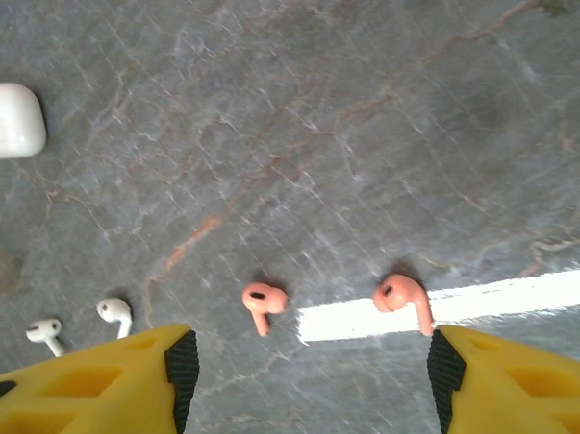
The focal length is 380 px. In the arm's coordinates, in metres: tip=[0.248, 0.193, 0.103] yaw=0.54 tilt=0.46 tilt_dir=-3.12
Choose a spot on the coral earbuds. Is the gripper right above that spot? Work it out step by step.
Coral earbuds: at (262, 302)
Spot straight below the gripper: (388, 236)
Gap right in the image ≈ -0.060 m
Gap up in the image ≈ -0.040 m
Image right, in the arm's axes = (cos(yaw), sin(yaw)) = (cos(0.54), sin(0.54)) = (0.858, 0.514)
Image up, in the arm's axes = (-sin(yaw), cos(yaw)) = (-0.514, 0.858)
Move = gap right · image right + gap up · image up = -0.060 · (0.858, 0.514) + (-0.040) · (-0.514, 0.858) = (-0.031, -0.065) m
Goal = tip + move = (0.248, 0.193) + (-0.031, -0.065) = (0.217, 0.128) m
Length of the move = √((-0.031)² + (-0.065)²) = 0.072 m
Lined up (within 0.02 m)? 0.072 ≥ 0.02, so no
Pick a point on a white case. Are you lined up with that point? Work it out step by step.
White case: at (17, 119)
Spot straight below the gripper: (388, 236)
Gap right in the image ≈ -0.220 m
Gap up in the image ≈ 0.051 m
Image right, in the arm's axes = (cos(yaw), sin(yaw)) = (cos(0.54), sin(0.54)) = (0.858, 0.514)
Image up, in the arm's axes = (-sin(yaw), cos(yaw)) = (-0.514, 0.858)
Move = gap right · image right + gap up · image up = -0.220 · (0.858, 0.514) + 0.051 · (-0.514, 0.858) = (-0.215, -0.069) m
Goal = tip + move = (0.248, 0.193) + (-0.215, -0.069) = (0.033, 0.124) m
Length of the move = √((-0.215)² + (-0.069)²) = 0.226 m
Lined up (within 0.02 m)? 0.226 ≥ 0.02, so no
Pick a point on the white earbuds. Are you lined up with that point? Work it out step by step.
White earbuds: at (43, 331)
Spot straight below the gripper: (388, 236)
Gap right in the image ≈ -0.242 m
Gap up in the image ≈ -0.101 m
Image right, in the arm's axes = (cos(yaw), sin(yaw)) = (cos(0.54), sin(0.54)) = (0.858, 0.514)
Image up, in the arm's axes = (-sin(yaw), cos(yaw)) = (-0.514, 0.858)
Move = gap right · image right + gap up · image up = -0.242 · (0.858, 0.514) + (-0.101) · (-0.514, 0.858) = (-0.156, -0.211) m
Goal = tip + move = (0.248, 0.193) + (-0.156, -0.211) = (0.092, -0.018) m
Length of the move = √((-0.156)² + (-0.211)²) = 0.262 m
Lined up (within 0.02 m)? 0.262 ≥ 0.02, so no
